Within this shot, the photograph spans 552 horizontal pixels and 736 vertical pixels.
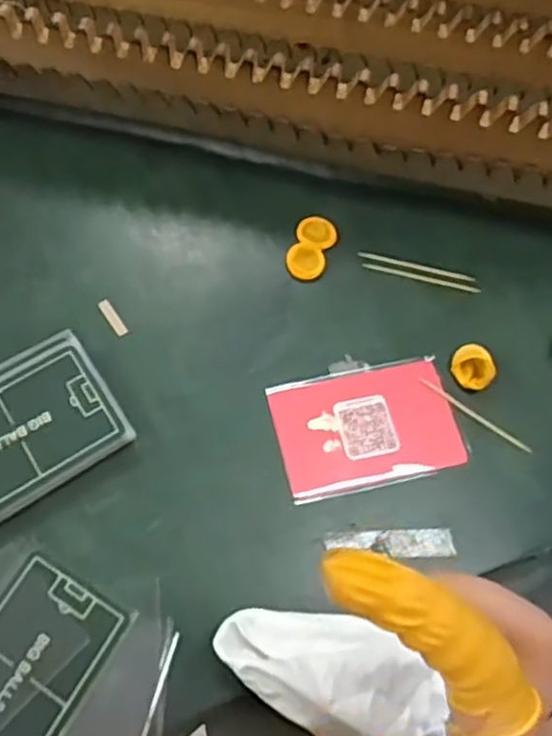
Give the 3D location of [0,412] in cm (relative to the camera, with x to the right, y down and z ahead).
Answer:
(-12.8, 2.0, 32.9)

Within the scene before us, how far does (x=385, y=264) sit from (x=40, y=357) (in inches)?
7.38

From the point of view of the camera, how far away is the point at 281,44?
388mm

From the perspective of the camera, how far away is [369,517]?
34.5 centimetres

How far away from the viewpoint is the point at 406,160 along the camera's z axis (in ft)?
1.222

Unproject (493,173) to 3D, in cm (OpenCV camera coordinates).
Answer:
(11.1, -10.1, 37.3)

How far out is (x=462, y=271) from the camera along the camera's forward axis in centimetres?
39.4

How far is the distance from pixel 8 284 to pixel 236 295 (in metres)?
0.120

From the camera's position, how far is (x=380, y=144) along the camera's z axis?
0.367m

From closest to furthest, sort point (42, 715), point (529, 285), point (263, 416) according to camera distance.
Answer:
1. point (42, 715)
2. point (263, 416)
3. point (529, 285)

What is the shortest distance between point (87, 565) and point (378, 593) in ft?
0.583

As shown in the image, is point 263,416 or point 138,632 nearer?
point 138,632

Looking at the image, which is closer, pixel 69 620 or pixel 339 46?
pixel 69 620

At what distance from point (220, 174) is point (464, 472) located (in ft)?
0.683

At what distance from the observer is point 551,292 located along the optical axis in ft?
1.285

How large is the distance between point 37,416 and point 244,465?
0.327 ft

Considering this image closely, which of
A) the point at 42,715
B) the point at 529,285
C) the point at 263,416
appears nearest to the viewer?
the point at 42,715

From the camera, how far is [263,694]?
11.11 inches

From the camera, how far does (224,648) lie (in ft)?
0.953

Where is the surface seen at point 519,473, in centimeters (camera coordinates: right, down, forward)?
(11.4, 4.9, 35.7)

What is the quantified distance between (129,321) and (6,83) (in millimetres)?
151

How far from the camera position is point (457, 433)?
358mm

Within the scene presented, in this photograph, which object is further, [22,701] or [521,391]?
[521,391]
